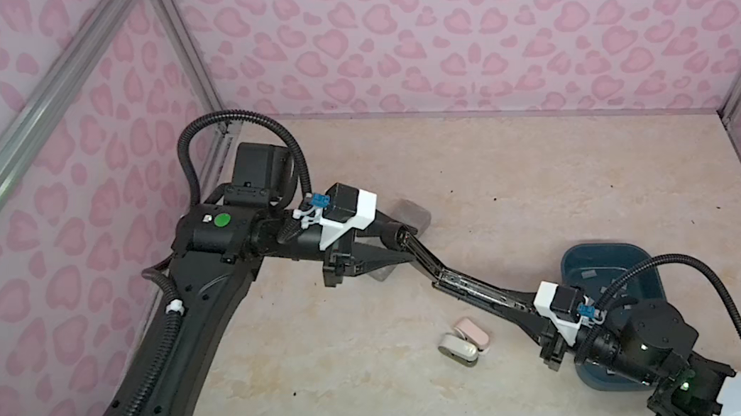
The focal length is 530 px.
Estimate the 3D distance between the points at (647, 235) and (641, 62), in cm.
38.9
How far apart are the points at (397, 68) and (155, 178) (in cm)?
53.4
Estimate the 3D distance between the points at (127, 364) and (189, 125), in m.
0.672
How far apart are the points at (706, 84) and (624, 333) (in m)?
0.819
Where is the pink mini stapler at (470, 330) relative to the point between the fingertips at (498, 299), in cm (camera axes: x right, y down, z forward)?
-3.0, 9.8, 17.7
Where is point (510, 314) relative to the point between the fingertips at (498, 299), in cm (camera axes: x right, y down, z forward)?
1.5, 1.8, -0.6
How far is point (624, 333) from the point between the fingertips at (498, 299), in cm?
16.7
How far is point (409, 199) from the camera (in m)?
1.074
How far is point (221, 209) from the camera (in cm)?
52.5
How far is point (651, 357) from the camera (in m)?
0.583
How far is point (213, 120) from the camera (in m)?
0.469
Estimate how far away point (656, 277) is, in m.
0.902
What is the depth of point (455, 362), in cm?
87.0
